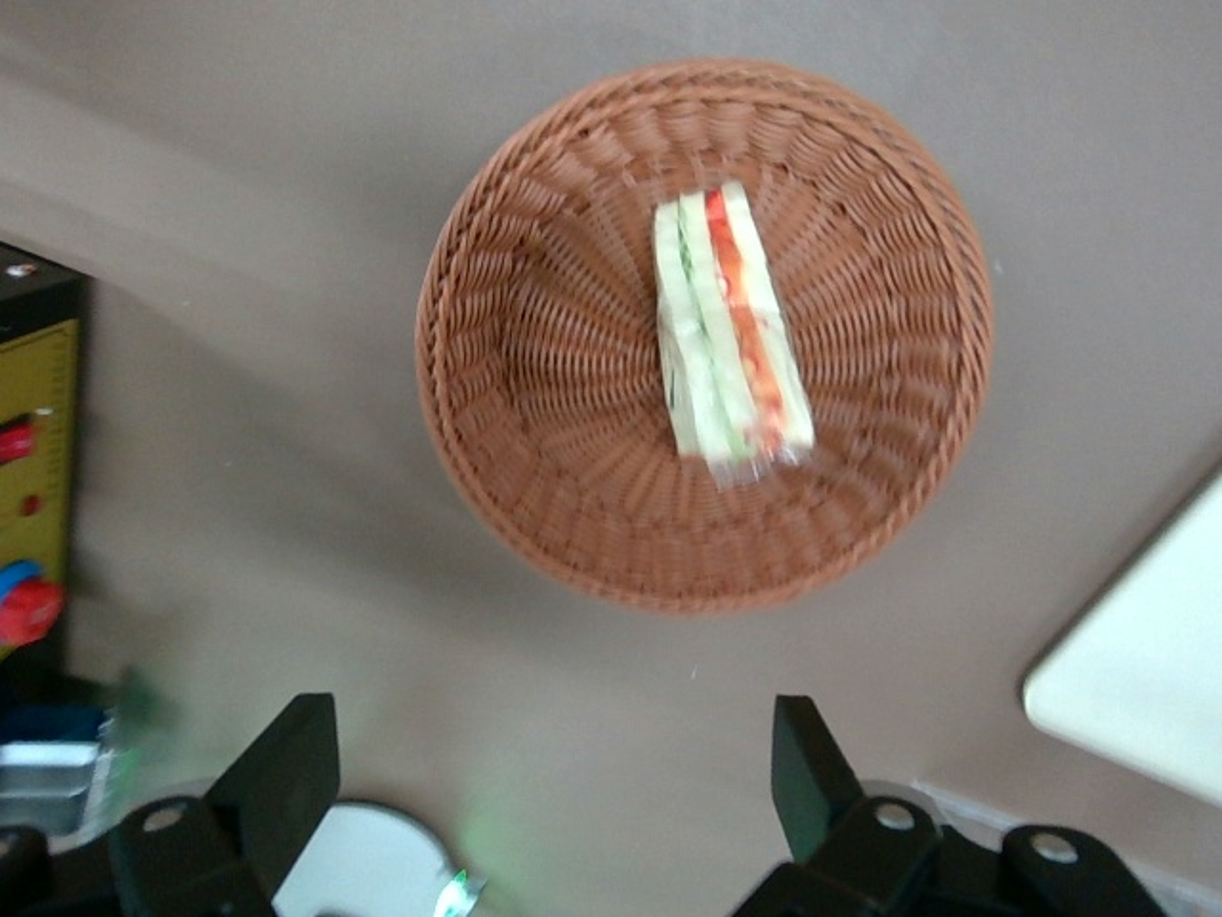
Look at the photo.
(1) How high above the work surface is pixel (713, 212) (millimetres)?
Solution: approx. 32 mm
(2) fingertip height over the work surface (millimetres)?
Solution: approx. 297 mm
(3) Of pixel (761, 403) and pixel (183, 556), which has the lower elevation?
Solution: pixel (183, 556)
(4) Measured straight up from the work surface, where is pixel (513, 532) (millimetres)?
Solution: approx. 56 mm
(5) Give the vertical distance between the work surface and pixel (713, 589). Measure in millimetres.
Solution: approx. 49 mm
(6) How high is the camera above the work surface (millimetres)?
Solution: approx. 420 mm
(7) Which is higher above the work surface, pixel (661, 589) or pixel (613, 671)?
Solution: pixel (661, 589)
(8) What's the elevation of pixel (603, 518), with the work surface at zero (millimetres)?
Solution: approx. 19 mm
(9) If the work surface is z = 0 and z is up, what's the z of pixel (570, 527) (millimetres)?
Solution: approx. 33 mm
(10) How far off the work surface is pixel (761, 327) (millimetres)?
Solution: approx. 87 mm
